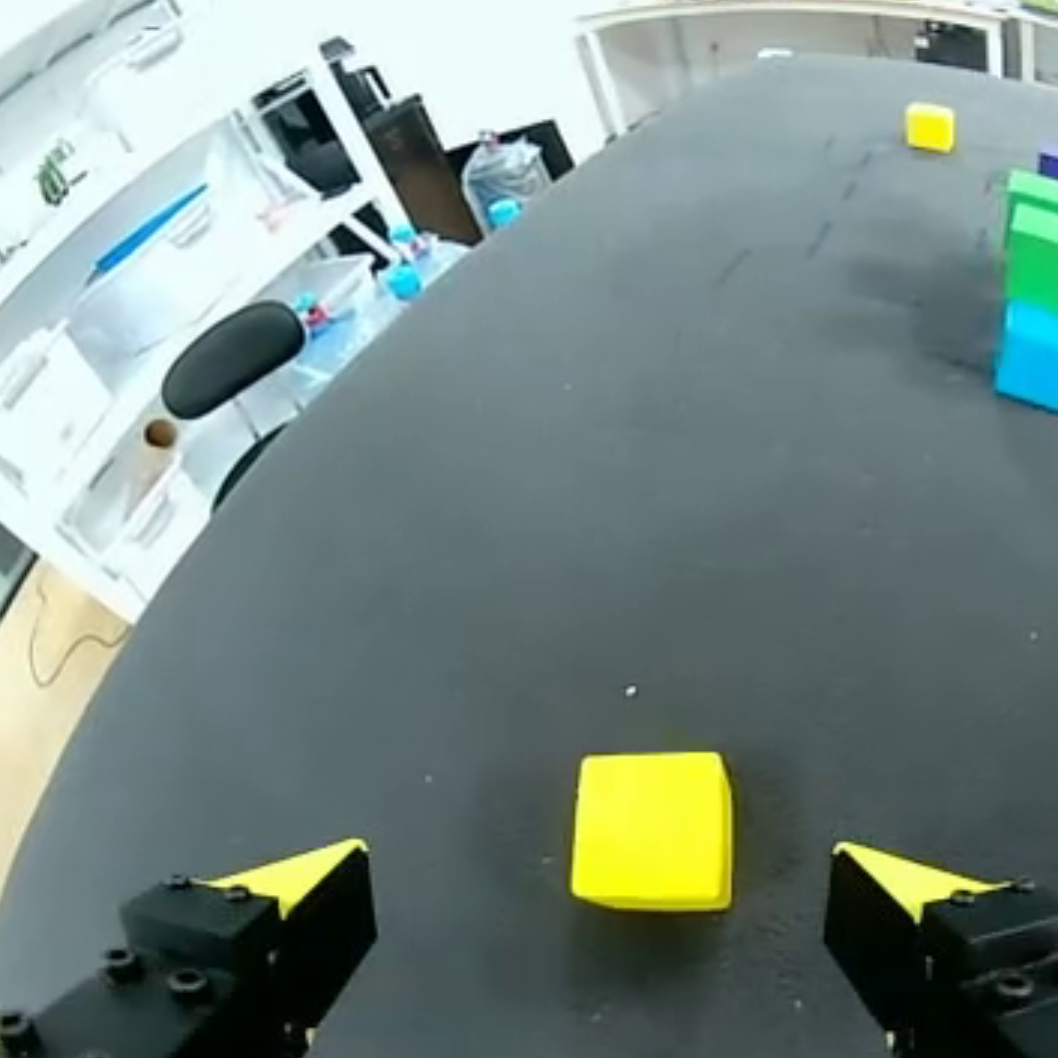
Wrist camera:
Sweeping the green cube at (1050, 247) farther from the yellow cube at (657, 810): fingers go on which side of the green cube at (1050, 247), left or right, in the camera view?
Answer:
left
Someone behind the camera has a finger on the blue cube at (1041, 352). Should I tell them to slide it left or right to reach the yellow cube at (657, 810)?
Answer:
left
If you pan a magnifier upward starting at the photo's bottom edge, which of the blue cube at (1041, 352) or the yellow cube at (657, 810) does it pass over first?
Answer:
the yellow cube
